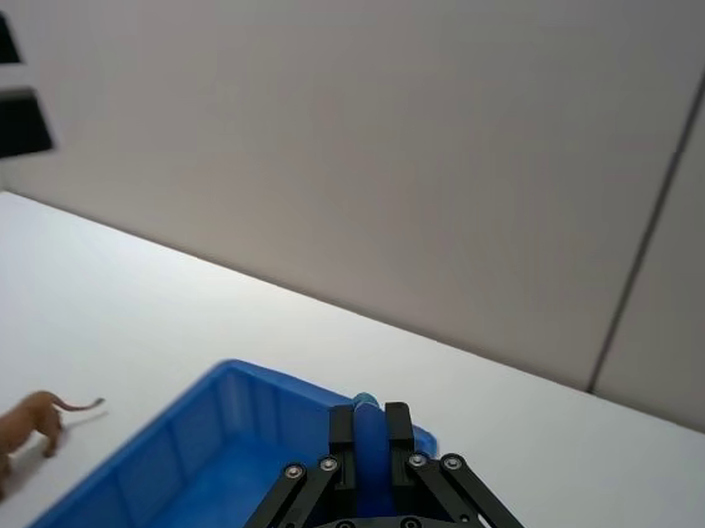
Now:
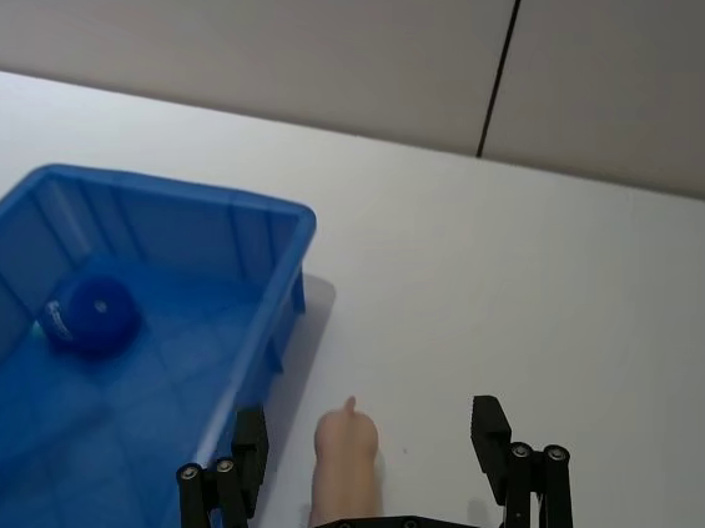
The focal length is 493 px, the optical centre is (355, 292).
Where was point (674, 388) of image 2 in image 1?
out of view
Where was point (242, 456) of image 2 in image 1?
on the gripper
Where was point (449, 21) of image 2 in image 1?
[569, 280]
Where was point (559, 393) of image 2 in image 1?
out of view
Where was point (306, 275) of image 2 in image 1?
hidden
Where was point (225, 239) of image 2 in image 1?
hidden
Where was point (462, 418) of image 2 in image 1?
out of view
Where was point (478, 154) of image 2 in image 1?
[589, 389]
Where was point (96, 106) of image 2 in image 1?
[262, 298]
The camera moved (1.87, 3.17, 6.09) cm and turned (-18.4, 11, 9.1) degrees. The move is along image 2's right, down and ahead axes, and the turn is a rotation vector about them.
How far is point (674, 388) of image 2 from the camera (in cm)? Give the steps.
Match in image 1: out of view, so can't triangulate
Depth by eye ~ 29.9 cm
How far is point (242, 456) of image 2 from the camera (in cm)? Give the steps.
Match in image 1: it moves with the camera, so can't triangulate
Depth by eye ~ 16.1 cm
